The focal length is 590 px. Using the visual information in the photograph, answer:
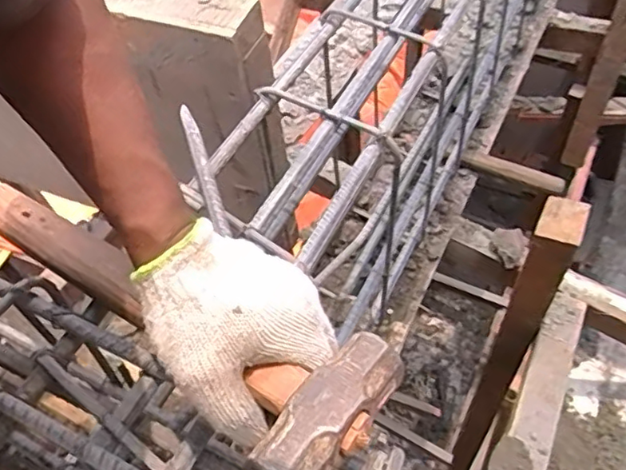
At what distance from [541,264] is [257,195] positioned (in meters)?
0.43

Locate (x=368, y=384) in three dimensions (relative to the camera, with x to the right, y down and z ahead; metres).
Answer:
(0.030, 0.079, 0.317)

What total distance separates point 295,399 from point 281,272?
78 millimetres

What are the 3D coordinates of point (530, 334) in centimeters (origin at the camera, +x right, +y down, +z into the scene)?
(31.3, 14.3, 85.1)

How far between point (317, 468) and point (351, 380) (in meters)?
0.05

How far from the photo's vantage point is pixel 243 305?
0.33 metres

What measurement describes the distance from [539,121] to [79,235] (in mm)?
2265

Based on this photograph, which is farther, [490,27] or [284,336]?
[490,27]

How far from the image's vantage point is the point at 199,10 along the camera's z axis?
0.59 meters

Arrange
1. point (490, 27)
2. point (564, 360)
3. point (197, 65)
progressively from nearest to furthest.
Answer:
point (197, 65) → point (564, 360) → point (490, 27)

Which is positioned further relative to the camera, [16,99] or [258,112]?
[258,112]

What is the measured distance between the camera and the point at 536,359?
2.612 ft

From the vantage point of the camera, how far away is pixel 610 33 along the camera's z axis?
1.10 m

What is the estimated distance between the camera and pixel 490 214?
3.555 ft

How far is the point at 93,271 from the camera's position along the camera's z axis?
1.342ft

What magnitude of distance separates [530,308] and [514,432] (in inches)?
6.88

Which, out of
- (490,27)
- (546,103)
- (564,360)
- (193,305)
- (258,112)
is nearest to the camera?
(193,305)

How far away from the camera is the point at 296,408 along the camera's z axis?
30.8 centimetres

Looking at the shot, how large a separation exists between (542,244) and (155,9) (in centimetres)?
61.2

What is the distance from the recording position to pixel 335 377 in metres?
0.32

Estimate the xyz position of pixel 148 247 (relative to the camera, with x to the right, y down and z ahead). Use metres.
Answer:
(-0.092, 0.007, 0.332)

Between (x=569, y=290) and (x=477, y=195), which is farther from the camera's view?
(x=477, y=195)

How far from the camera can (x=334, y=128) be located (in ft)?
1.72
